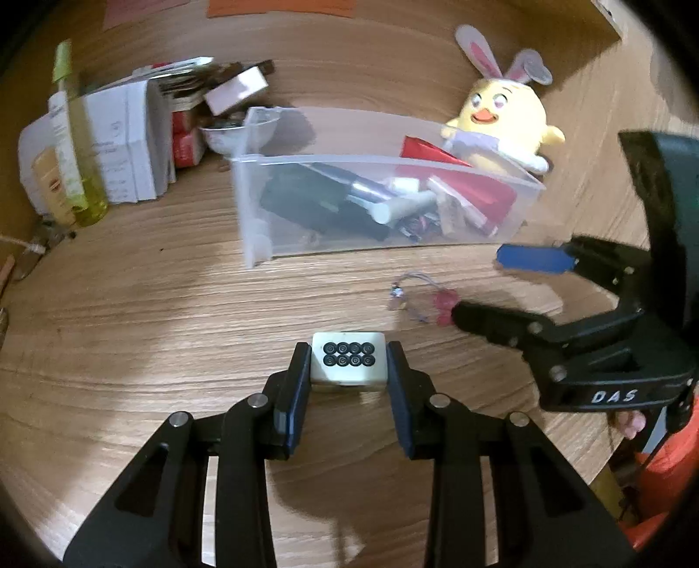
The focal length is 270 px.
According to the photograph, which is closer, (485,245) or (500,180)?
(500,180)

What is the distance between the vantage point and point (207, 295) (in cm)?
15.4

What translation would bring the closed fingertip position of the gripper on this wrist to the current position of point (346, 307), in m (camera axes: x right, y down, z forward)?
(-0.002, -0.019, 0.033)

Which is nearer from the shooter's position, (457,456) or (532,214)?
(457,456)

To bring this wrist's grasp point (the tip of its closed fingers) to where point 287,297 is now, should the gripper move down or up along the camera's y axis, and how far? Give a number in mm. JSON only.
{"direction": "up", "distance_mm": 26}

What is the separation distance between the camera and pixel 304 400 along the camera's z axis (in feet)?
0.299

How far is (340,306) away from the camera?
0.164 meters

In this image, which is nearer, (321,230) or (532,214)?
(321,230)

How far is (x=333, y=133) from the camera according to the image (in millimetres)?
265

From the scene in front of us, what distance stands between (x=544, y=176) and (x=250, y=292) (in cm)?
47.0

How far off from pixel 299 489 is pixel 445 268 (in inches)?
7.07

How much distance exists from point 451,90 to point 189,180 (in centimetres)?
43.3

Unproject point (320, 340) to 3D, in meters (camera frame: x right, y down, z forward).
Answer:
(-0.013, 0.026, 0.120)

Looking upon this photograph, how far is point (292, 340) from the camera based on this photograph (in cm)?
14.3

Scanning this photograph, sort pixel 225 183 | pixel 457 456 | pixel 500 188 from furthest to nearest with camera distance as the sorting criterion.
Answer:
pixel 225 183 > pixel 500 188 > pixel 457 456

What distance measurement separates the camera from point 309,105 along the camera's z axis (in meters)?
0.335

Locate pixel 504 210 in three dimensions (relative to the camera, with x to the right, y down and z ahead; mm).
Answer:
(138, -64, 205)

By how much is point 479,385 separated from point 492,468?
78mm

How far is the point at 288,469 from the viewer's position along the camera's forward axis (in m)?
0.095

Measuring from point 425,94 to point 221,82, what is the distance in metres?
0.315

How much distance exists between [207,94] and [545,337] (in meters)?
0.376

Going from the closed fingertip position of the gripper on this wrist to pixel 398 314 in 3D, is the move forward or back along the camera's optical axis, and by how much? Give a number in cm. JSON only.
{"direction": "forward", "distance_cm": 3.4}

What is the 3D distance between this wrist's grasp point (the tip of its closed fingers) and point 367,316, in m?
0.035

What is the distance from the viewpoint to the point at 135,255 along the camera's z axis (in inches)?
6.62

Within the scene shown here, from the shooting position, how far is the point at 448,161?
0.752 feet

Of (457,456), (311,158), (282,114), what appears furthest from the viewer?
(282,114)

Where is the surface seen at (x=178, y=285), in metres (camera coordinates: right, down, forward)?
(-0.117, 0.002, 0.156)
